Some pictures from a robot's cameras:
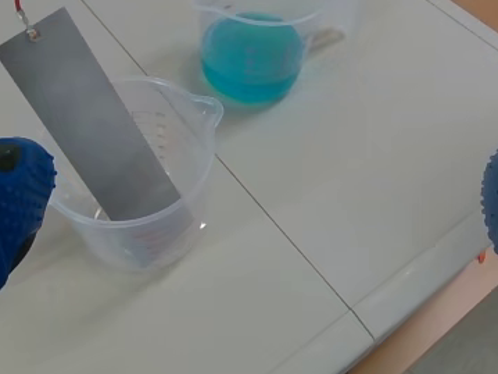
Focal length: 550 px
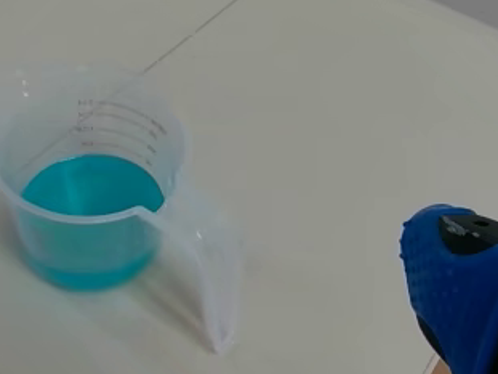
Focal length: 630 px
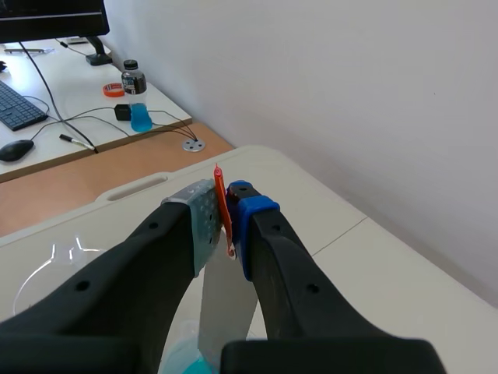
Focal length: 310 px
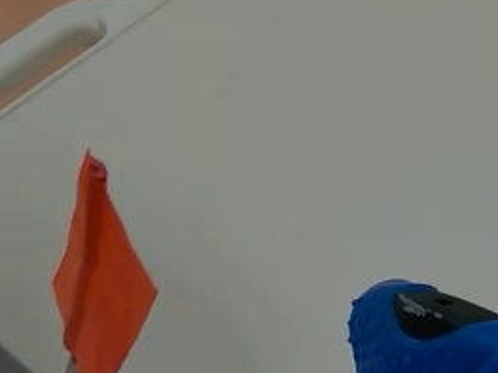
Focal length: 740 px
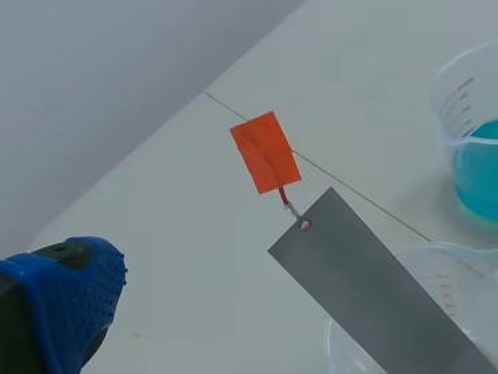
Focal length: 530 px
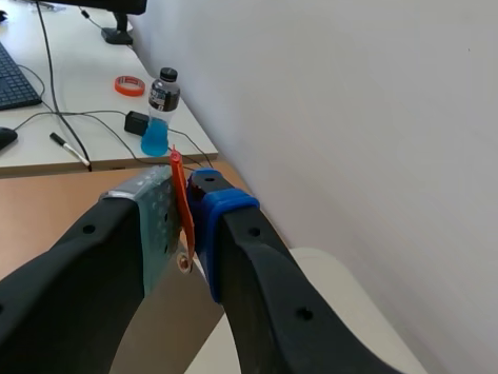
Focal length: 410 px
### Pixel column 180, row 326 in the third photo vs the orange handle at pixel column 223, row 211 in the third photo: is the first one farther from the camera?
Yes.

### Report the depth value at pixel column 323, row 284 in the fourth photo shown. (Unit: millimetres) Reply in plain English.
About 267 millimetres from the camera.

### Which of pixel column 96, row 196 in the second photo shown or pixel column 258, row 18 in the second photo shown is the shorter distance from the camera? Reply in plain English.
It's pixel column 96, row 196 in the second photo shown.

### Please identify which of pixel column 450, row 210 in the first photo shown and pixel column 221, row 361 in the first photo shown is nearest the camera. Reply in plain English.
Pixel column 221, row 361 in the first photo shown, it seems.

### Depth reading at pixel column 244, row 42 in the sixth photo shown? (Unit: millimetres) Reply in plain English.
Close to 1004 millimetres.

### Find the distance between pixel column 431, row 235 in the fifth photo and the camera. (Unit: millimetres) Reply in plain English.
Maybe 350 millimetres.

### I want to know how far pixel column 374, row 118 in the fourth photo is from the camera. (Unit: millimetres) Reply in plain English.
I'd say 305 millimetres.

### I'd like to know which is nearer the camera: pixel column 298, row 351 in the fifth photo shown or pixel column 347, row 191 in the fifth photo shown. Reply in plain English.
Pixel column 298, row 351 in the fifth photo shown, it seems.

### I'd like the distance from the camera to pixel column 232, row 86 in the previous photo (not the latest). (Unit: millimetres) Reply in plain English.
That's 566 millimetres.

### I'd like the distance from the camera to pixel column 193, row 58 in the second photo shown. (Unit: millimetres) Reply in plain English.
Depth: 449 millimetres.

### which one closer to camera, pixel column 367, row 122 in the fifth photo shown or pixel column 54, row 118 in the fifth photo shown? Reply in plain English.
pixel column 367, row 122 in the fifth photo shown

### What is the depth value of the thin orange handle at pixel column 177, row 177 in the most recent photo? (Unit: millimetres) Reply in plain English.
Roughly 122 millimetres from the viewpoint.

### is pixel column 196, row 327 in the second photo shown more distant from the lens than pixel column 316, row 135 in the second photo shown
No.

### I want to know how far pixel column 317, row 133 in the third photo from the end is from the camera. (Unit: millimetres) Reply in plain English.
Maybe 302 millimetres.

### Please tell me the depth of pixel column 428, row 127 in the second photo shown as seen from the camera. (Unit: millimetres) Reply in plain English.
Pixel column 428, row 127 in the second photo shown sits about 431 millimetres away.

